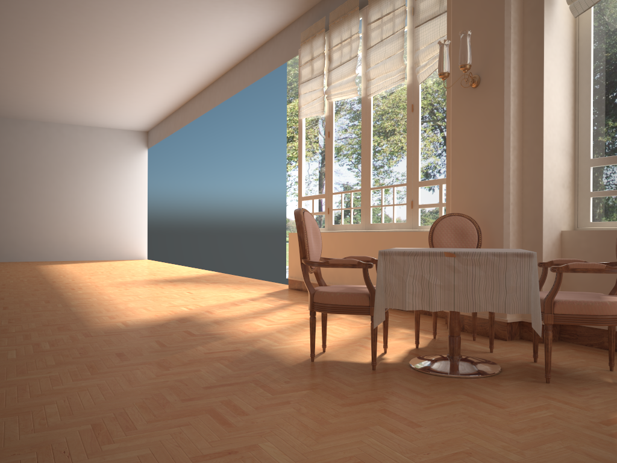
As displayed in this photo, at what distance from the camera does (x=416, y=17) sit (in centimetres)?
541

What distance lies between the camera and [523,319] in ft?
12.7

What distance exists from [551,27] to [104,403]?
3.74 m

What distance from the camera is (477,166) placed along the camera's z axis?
410 centimetres

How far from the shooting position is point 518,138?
391cm

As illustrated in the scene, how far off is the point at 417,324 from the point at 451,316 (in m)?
0.54

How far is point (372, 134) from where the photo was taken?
6159 mm

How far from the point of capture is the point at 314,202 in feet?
24.1

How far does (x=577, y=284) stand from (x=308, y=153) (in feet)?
14.6

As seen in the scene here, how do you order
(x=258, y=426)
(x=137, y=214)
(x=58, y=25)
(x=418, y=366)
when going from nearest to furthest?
1. (x=258, y=426)
2. (x=418, y=366)
3. (x=58, y=25)
4. (x=137, y=214)

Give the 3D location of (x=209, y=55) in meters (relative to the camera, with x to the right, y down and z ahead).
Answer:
(-1.78, -3.29, 9.61)

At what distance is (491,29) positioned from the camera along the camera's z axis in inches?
157

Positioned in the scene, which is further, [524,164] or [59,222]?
[59,222]

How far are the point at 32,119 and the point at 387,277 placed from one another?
15.1 metres

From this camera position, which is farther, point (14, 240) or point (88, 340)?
point (14, 240)

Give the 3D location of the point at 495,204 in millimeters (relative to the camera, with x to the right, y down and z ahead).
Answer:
(1383, -251, 3948)

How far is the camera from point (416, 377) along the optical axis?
2863 mm

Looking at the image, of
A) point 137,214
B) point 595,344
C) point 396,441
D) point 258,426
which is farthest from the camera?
point 137,214

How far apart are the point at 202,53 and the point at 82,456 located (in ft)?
28.8

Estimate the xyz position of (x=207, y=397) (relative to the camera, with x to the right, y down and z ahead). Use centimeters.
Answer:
(-47, 74, 248)

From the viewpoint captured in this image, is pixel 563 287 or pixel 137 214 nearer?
pixel 563 287

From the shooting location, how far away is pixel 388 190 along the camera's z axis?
5900mm

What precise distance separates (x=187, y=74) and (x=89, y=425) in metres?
9.68
